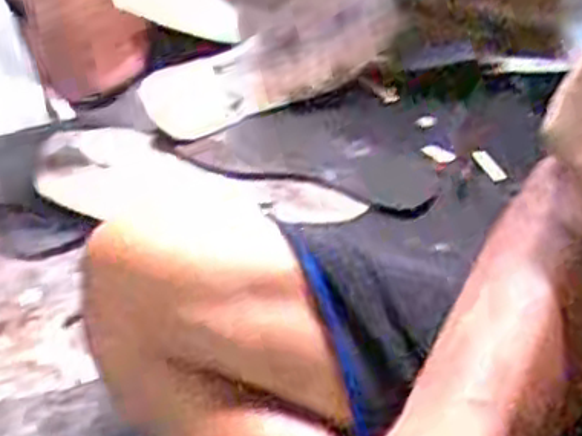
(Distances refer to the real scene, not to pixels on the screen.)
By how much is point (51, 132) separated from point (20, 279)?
0.140m

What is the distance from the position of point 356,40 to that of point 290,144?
11.1cm

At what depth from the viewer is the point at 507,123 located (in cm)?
80.7

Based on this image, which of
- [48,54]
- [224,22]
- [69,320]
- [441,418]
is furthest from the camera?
[224,22]

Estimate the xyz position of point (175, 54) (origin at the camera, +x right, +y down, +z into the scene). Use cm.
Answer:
(-9.8, -13.9, 81.5)

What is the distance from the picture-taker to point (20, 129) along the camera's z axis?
0.814 meters

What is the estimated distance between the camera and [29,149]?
0.770m

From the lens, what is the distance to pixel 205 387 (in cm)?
51.1

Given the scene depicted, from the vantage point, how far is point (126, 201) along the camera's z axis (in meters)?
0.770

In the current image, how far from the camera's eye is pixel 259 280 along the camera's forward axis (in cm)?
51.3

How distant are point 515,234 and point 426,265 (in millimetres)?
285

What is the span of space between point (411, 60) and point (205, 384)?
42.4 cm

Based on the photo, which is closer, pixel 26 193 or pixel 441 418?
pixel 441 418

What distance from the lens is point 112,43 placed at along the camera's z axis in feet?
2.594

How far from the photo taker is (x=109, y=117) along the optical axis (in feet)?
2.731

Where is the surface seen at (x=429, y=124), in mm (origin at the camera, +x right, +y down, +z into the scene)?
(117, -79, 820)

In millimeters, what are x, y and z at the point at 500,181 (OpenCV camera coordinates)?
(163, -29, 762)

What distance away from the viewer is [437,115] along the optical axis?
0.823 meters

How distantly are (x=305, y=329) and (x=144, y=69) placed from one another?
0.386m

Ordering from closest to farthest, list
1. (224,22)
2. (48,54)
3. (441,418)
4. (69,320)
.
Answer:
(441,418)
(69,320)
(48,54)
(224,22)

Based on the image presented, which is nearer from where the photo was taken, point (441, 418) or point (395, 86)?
point (441, 418)

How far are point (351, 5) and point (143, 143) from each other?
0.711 feet
